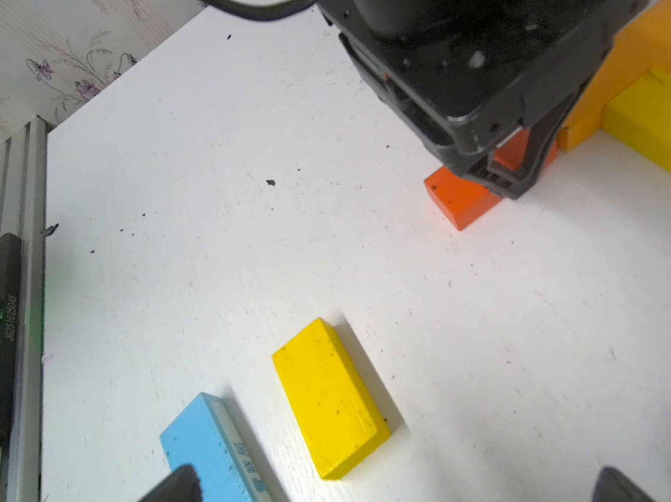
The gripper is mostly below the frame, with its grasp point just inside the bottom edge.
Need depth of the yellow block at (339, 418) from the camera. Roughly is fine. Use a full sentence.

Along the camera's viewing axis, the yellow block at (339, 418) is 164 mm out.

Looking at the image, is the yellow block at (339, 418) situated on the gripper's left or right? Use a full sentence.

In the photo, the yellow block at (339, 418) is found to the left of the gripper.

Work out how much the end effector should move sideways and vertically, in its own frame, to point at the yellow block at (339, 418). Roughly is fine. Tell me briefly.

You'd move 21 mm to the left and 39 mm down.

